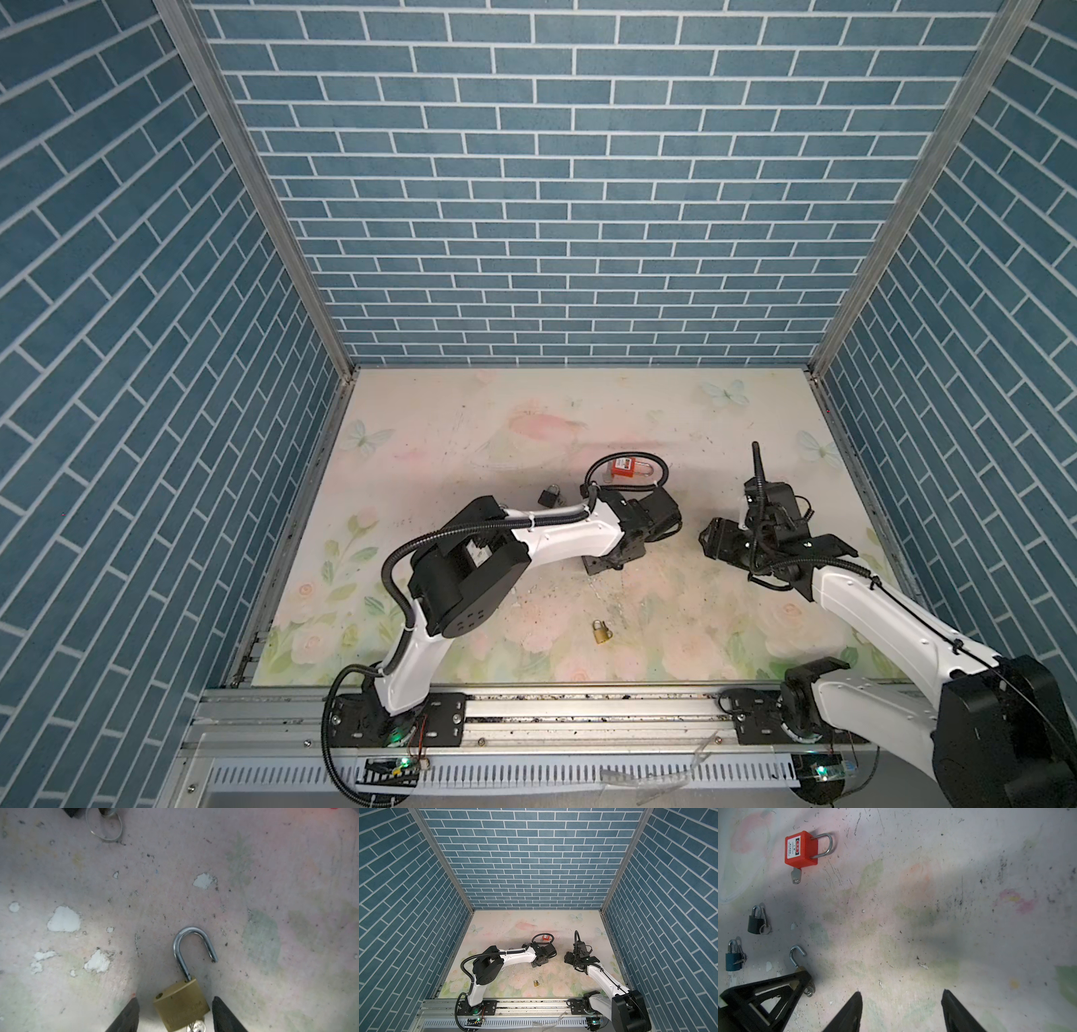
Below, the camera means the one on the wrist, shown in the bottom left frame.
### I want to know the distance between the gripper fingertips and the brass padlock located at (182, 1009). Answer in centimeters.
~0.8 cm

